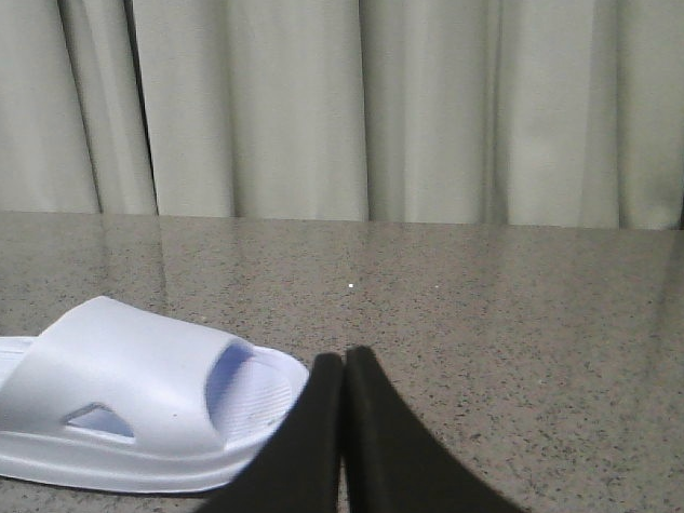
- Compute the depth of pixel [614, 35] in camera coordinates. Measure in inches. Reply in plain English.
- The camera sees pixel [614, 35] at a depth of 21.9in.
- What is the depth value of pixel [44, 446]? Measure in inches. Reply in plain English.
- The distance between the lens and pixel [44, 446] is 9.3in.
- How far away from the viewer does pixel [25, 375] sit? Measure in inches. Reply in plain English.
- The estimated depth of pixel [25, 375] from the camera is 9.1in.
- distance from camera to pixel [429, 407]? Measure in inches. Reply in plain English.
- Pixel [429, 407] lies at roughly 11.4in from the camera.
- Depth to pixel [309, 89], please. Measure in inches. Reply in plain English.
- The camera sees pixel [309, 89] at a depth of 23.7in.
- I'd like the distance from the camera to pixel [55, 62]. Measure in inches. Reply in plain English.
- In camera coordinates, pixel [55, 62] has a depth of 24.4in.
- For this image, determine the depth of pixel [189, 210]. Measure in inches. Reply in plain English.
- Seen from the camera, pixel [189, 210] lies at a depth of 25.9in.
